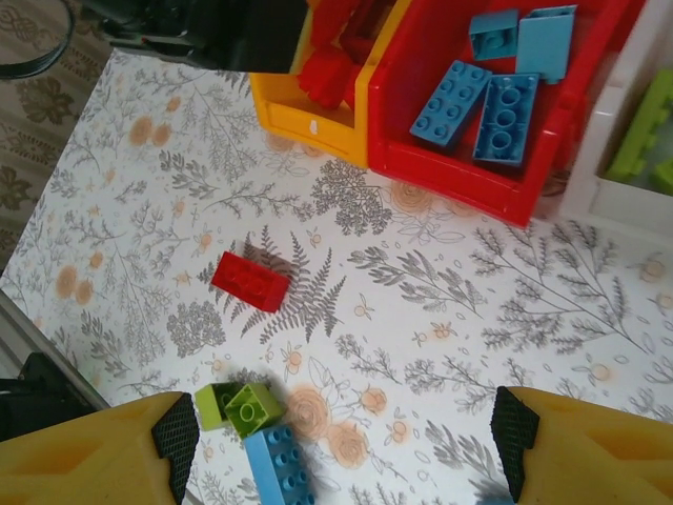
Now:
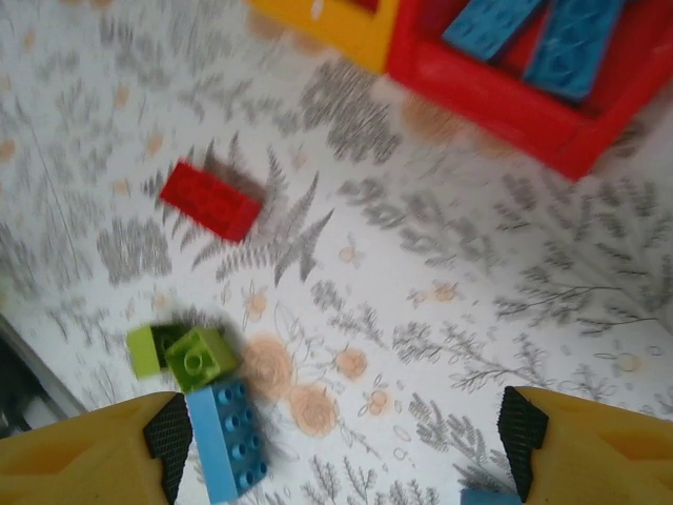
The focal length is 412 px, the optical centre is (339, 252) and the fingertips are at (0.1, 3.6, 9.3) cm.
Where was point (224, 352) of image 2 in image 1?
[271, 401]
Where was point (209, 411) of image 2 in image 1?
[262, 451]
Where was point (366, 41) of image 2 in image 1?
[352, 146]
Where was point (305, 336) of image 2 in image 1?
[335, 381]
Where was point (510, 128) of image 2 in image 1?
[465, 196]
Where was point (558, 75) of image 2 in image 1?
[499, 149]
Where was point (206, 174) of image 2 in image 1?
[246, 259]
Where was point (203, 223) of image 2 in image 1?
[246, 299]
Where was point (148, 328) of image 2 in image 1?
[211, 389]
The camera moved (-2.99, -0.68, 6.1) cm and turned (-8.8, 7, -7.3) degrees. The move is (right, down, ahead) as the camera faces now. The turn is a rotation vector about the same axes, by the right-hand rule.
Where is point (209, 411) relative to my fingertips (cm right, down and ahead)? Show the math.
In image 1: (262, 451)
Lens distortion: small
Corrected for the turn = (262, 451) rotated by (8.8, -7, 7.3) degrees = (194, 369)
Disparity in y = 369 − 411 = -42 px
Pixels from centre = 369 − 252 = 117 px
Depth = (focal length × move down − pixels from centre × move ahead) / disparity = (412 × (-0.68) − 117 × 6.1) / (-42) = (-280.16 − 713.7) / (-42) = -993.86 / (-42) = 23.7 cm
Right of the camera ≈ -7.5 cm
Down from the camera ≈ 9.3 cm
Offset = (right, down, depth) − fingertips = (-7.5, 9.3, 23.7) − (0.1, 3.6, 9.3) = (-7.6, 5.7, 14.4) cm
Would closing now pinch that exact spot? no
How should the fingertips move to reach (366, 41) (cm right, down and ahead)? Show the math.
In image 1: (352, 146)
Lens distortion: small
Corrected for the turn = (352, 146) rotated by (8.8, -7, 7.3) degrees = (319, 74)
Disparity in x = 319 − 366 = -47 px
Pixels from centre = 319 − 339 = -20 px
Depth = (focal length × move right − pixels from centre × move ahead) / disparity = (412 × (-2.99) − (-20) × 6.1) / (-47) = (-1231.88 − (-122)) / (-47) = -1109.88 / (-47) = 23.6 cm
Right of the camera = (x − centre x) × depth / focal length = (366 − 339) × 23.6 / 412 = 1.5 cm
Down from the camera = (y − centre y) × depth / focal length = (41 − 252) × 23.6 / 412 = -12.1 cm
Offset = (right, down, depth) − fingertips = (1.5, -12.1, 23.6) − (0.1, 3.6, 9.3) = (1.4, -15.7, 14.3) cm
Would closing now pinch that exact spot? no
